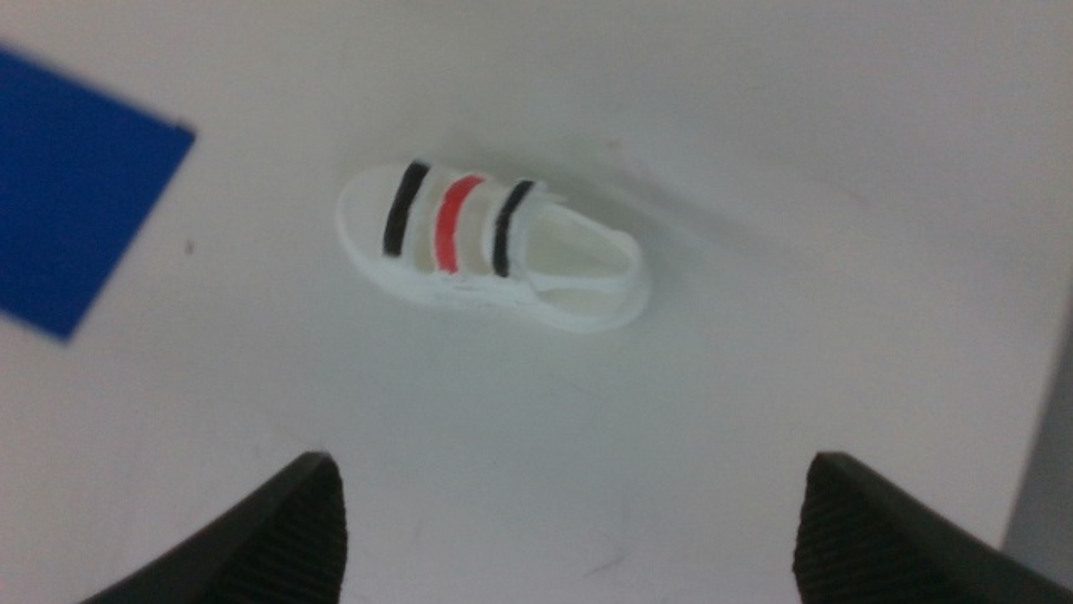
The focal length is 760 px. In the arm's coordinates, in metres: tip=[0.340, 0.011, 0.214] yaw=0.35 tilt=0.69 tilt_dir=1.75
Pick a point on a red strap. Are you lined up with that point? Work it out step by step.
Red strap: at (450, 223)
Spot straight below the gripper: (484, 541)
Gap right in the picture ~ -0.019 m
Gap up in the picture ~ 0.110 m
Picture right, in the arm's axes = (cos(yaw), sin(yaw)) = (cos(0.35), sin(0.35)) = (0.939, 0.343)
Picture up, in the arm's axes = (-sin(yaw), cos(yaw)) = (-0.343, 0.939)
Move = gap right * picture right + gap up * picture up = -0.019 * (0.939, 0.343) + 0.110 * (-0.343, 0.939) = (-0.056, 0.097) m
Target = tip + move = (0.340, 0.011) + (-0.056, 0.097) = (0.284, 0.108) m
Distance to move = sqrt((-0.056)**2 + 0.097**2) = 0.112 m
Lined up (within 0.02 m)? 0.112 >= 0.02, so no
